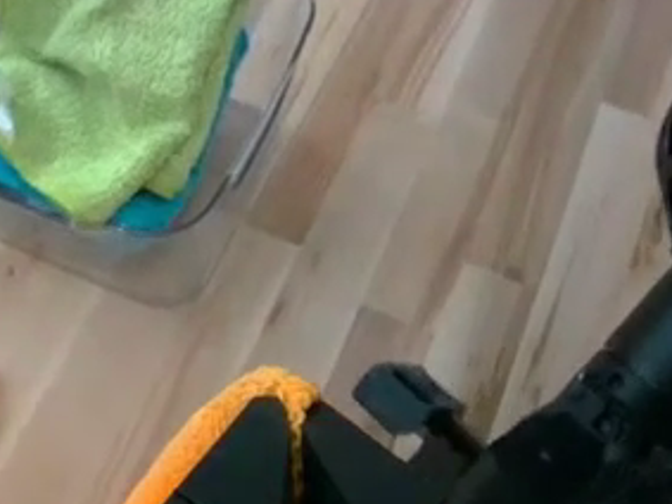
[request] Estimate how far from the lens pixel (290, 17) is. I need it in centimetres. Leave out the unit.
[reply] 53.1
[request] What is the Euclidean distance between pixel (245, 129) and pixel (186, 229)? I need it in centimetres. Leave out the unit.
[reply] 8.0
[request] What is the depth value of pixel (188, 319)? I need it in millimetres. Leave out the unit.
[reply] 422
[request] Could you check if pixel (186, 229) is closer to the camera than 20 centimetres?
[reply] no
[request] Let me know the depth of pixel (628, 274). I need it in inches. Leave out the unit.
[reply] 18.6
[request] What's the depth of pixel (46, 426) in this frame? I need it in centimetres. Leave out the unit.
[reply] 38.4
